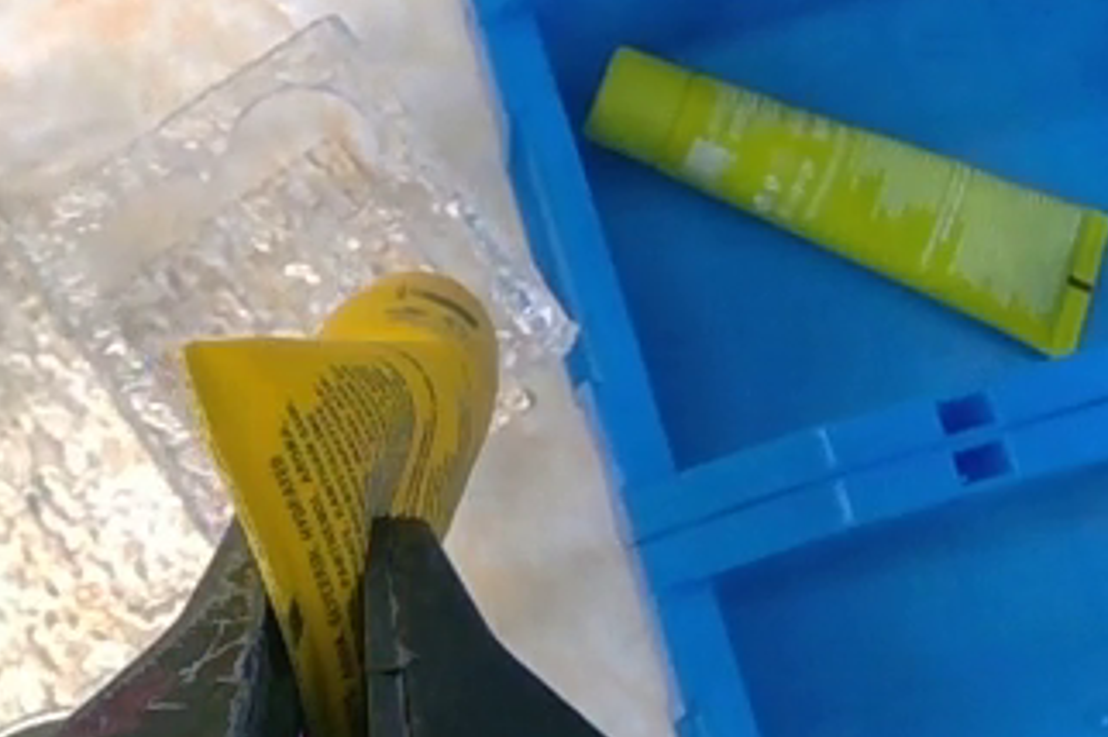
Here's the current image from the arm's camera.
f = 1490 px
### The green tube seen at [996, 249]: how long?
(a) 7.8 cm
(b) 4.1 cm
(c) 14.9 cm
c

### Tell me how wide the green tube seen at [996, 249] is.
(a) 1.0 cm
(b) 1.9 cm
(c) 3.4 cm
c

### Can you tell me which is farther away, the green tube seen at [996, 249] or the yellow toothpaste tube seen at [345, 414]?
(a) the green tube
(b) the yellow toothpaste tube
a

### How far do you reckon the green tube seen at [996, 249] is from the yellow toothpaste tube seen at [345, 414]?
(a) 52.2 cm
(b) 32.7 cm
b

